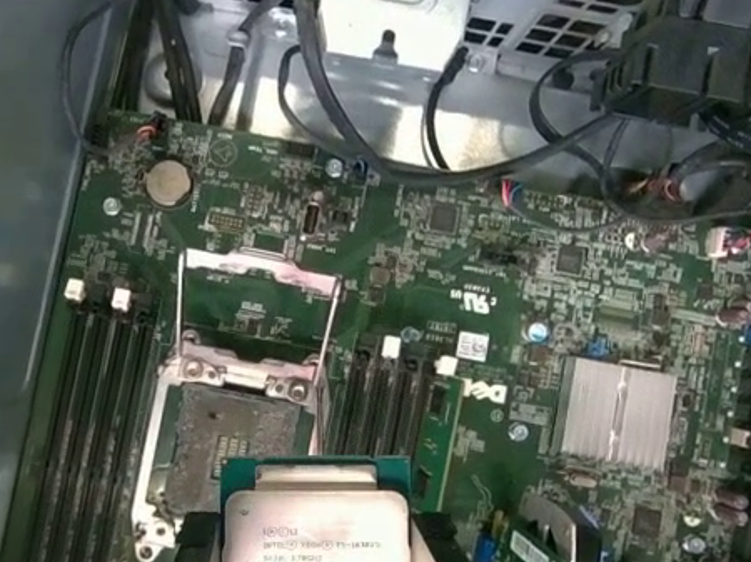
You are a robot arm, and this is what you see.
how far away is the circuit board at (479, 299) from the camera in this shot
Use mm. Looks like 291 mm.
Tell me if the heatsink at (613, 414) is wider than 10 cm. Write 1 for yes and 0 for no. 0
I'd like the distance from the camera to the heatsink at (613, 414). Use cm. Depth: 27.5 cm.
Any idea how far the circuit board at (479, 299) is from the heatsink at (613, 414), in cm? About 7.2 cm.
